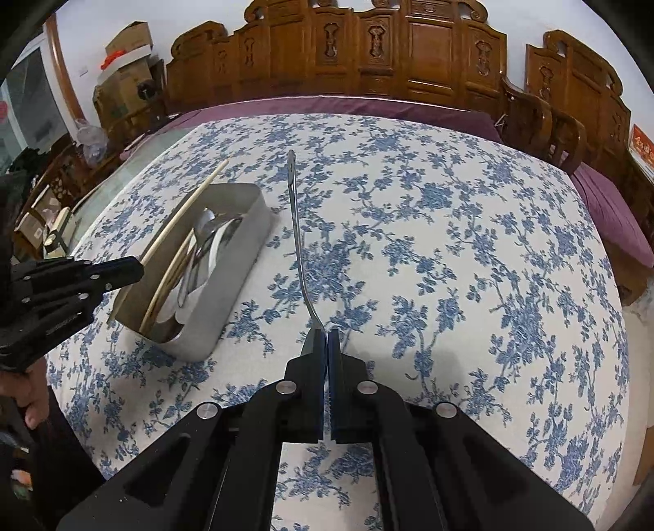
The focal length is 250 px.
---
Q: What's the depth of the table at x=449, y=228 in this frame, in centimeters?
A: Around 28.0 cm.
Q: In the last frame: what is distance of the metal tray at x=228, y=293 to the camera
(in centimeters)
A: Around 23.7 cm.
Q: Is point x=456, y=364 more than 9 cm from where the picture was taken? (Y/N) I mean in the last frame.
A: Y.
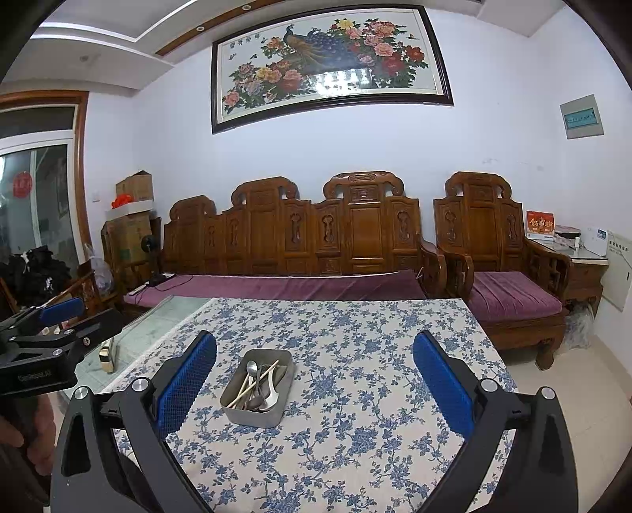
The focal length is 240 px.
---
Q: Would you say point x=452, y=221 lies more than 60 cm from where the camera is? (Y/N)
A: Y.
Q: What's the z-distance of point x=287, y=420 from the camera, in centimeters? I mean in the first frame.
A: Around 6.9 cm.
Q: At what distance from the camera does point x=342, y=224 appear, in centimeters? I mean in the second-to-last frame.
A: Around 29.9 cm.
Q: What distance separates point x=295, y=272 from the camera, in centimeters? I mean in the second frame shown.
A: Around 163.4 cm.
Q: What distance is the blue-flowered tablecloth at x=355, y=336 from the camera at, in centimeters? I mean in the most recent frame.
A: Around 70.3 cm.
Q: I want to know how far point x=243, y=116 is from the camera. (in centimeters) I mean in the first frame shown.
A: Around 93.7 cm.
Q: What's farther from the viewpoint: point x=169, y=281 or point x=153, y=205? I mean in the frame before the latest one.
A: Point x=153, y=205.
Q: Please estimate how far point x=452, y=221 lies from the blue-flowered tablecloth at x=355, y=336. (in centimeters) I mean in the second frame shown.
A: Around 112.6 cm.
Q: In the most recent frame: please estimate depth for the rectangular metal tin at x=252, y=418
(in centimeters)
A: Around 39.1 cm.
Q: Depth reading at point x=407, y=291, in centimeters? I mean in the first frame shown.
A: Around 23.9 cm.
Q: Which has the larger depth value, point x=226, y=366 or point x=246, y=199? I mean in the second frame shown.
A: Point x=246, y=199.
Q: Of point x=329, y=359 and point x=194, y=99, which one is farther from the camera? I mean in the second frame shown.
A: Point x=194, y=99.
